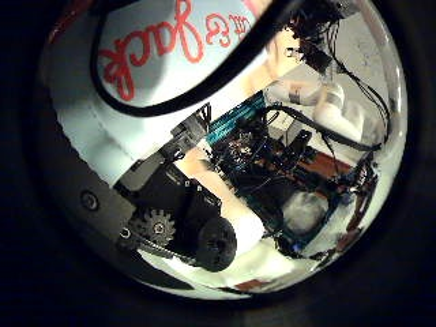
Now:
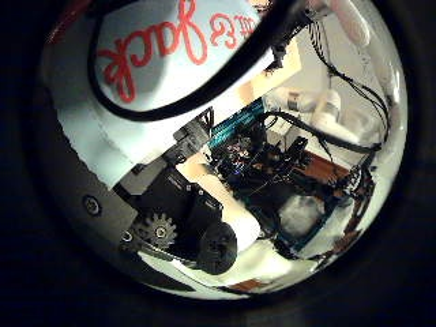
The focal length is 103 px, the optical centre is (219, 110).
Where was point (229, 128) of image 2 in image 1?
[230, 123]
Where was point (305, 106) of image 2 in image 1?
[308, 99]
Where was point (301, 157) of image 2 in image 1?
[305, 152]
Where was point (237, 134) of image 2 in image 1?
[238, 129]
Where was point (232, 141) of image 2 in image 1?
[233, 136]
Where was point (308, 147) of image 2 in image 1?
[311, 142]
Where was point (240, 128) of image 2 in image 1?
[241, 123]
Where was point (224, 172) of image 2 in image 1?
[225, 169]
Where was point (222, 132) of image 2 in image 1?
[222, 127]
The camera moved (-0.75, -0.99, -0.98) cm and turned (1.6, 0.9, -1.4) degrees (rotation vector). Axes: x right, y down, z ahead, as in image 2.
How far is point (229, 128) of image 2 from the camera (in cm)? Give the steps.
In image 1: (230, 123)
Lens distortion: small
With the camera's turn undone = (230, 123) rotated by (-1.6, -0.9, 1.4) degrees = (228, 126)
Disparity in y = 126 - 128 = -2 px, too small to triangulate
Depth by eye ≈ 41.3 cm
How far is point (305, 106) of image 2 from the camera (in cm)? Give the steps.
In image 1: (308, 99)
Lens distortion: too large to triangulate
Depth by eye ≈ 30.7 cm
